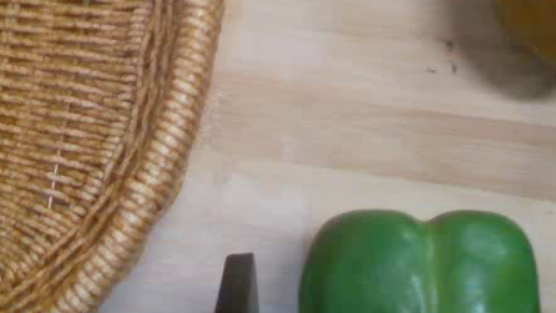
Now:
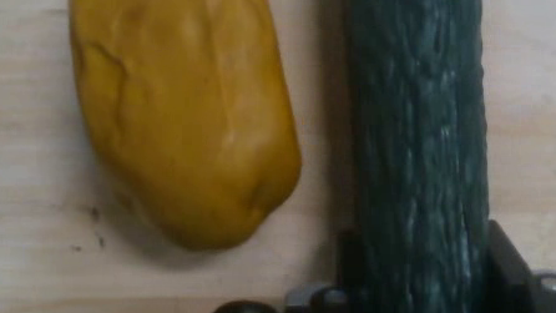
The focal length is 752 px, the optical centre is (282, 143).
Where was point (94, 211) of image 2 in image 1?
[449, 42]
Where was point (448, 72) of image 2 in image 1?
out of view
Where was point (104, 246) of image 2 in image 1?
[455, 71]
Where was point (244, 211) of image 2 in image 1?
out of view
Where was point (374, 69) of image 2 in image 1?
out of view
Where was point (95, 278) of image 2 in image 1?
[446, 97]
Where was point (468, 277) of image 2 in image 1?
out of view
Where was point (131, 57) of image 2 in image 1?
out of view
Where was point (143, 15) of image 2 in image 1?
out of view
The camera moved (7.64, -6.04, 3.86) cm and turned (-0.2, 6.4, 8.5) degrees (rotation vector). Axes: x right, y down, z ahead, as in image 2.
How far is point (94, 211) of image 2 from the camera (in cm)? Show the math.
Same point in image 1: (449, 42)
Lens distortion: small
Corrected for the turn = (449, 42) rotated by (0.2, -6.4, -8.5) degrees = (346, 24)
Shift in x = 346 - 94 = 252 px
Pixels from centre = 346 - 282 = 64 px
Depth = (focal length × move right - pixels from centre × move ahead) / shift = (752 × 7.64 - 64 × 3.86) / 252 = (5745.28 - 247.04) / 252 = 5498.24 / 252 = 21.8 cm
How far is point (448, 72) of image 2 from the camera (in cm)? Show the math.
Same point in image 1: out of view, so can't triangulate
Depth ≈ 17.2 cm
